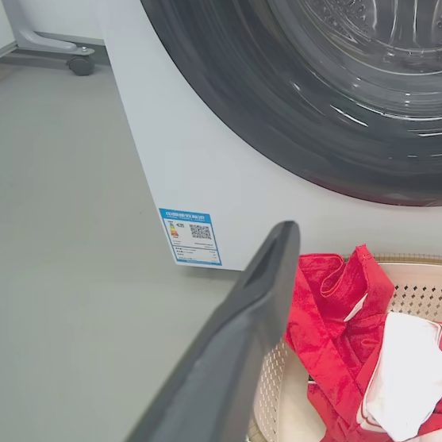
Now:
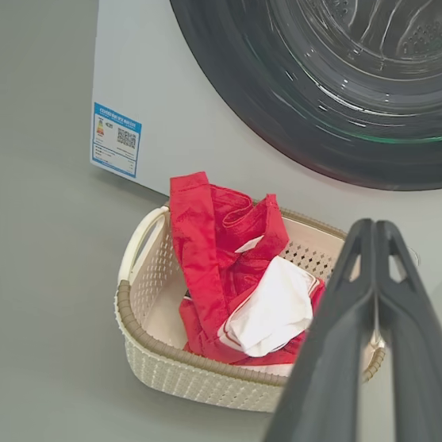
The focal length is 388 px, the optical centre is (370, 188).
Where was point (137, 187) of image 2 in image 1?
[226, 273]
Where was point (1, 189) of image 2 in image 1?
[102, 320]
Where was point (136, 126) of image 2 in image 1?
[205, 217]
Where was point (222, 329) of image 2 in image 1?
[360, 415]
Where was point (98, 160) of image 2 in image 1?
[182, 260]
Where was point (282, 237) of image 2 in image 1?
[386, 286]
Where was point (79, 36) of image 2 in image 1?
[125, 139]
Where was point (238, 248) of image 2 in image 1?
[346, 315]
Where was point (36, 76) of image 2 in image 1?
[99, 195]
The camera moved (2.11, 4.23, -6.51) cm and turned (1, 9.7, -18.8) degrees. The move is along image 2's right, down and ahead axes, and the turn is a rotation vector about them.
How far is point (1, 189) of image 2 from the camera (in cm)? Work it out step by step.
Match in image 1: (102, 320)
Lens distortion: too large to triangulate
Depth ≈ 46.5 cm
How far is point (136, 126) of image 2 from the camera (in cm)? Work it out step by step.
Match in image 1: (205, 217)
Lens distortion: small
With the camera's turn undone = (205, 217) rotated by (-1, -9.7, 18.8) degrees = (120, 155)
Disparity in y = 155 - 126 = 29 px
Pixels from centre = 155 - 188 = -33 px
Depth = (focal length × move down - pixels from centre × move ahead) / disparity = (388 × 4.23 - (-33) × (-6.51)) / 29 = (1641.24 - 214.83) / 29 = 1426.41 / 29 = 49.2 cm
